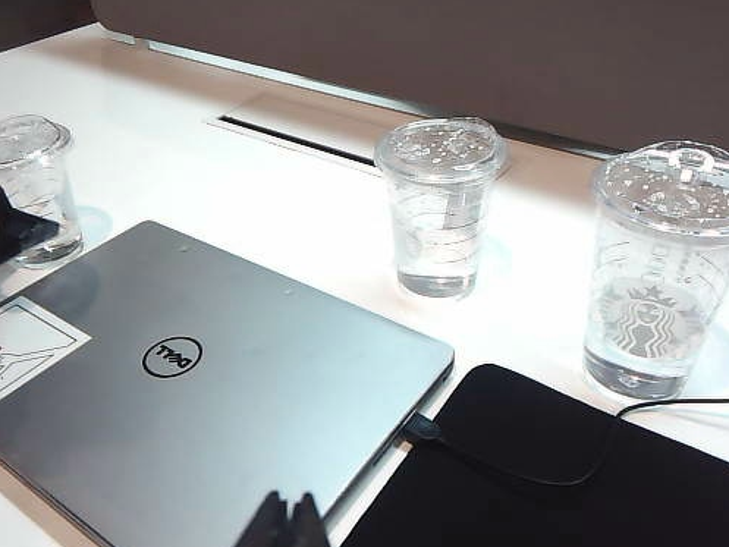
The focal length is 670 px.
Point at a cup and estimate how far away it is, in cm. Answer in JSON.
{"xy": [681, 206], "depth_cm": 36.6}
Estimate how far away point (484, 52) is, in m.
0.73
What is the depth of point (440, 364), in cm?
44.8
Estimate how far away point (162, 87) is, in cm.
95.4
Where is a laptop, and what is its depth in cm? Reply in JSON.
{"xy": [166, 382], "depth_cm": 44.4}
